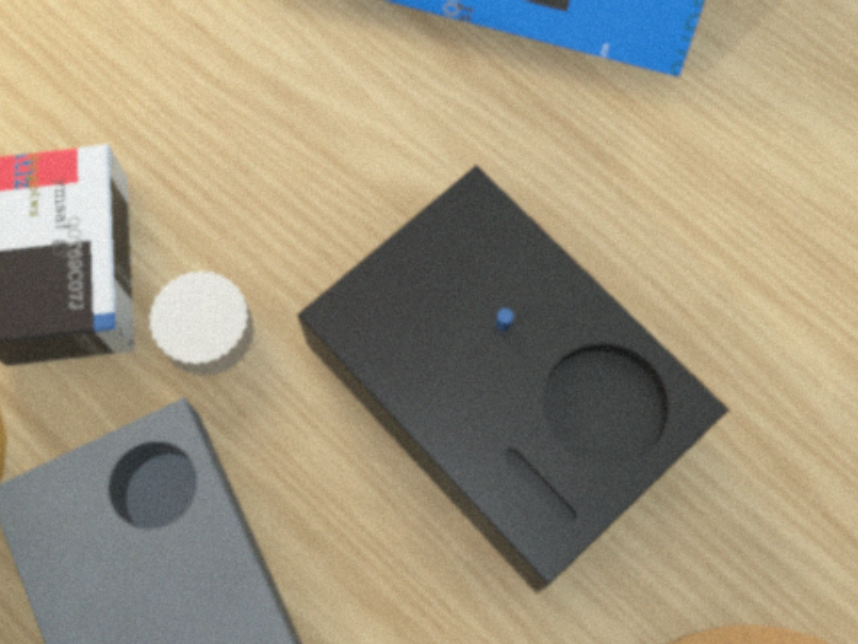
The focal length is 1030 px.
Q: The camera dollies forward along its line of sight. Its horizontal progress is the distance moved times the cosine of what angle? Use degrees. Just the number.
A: 71
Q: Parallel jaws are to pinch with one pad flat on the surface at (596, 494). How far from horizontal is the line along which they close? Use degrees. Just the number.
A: 90
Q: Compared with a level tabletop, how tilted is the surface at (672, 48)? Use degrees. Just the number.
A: 50
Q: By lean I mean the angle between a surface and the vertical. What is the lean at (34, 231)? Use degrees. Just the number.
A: 90
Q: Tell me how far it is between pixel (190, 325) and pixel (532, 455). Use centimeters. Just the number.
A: 11
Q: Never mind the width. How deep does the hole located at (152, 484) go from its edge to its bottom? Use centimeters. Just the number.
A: 2
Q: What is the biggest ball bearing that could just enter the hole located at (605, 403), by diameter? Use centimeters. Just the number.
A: 3
